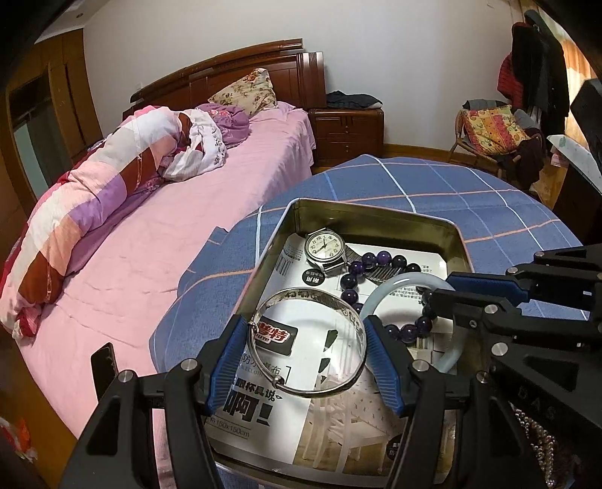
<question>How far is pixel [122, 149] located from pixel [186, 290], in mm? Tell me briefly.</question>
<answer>Around 713 mm.</answer>
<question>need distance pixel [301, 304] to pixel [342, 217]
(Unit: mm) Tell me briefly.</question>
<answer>roughly 83 mm</answer>
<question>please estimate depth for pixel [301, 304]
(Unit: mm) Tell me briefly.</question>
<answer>171 mm or so.</answer>
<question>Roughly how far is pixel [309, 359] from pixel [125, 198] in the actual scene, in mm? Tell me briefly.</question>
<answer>Roughly 814 mm in a straight line.</answer>
